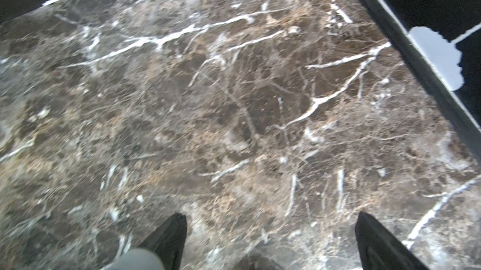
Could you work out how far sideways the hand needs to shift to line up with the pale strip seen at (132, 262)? Left: 4.6 centimeters.
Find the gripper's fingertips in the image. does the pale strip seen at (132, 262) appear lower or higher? Lower.
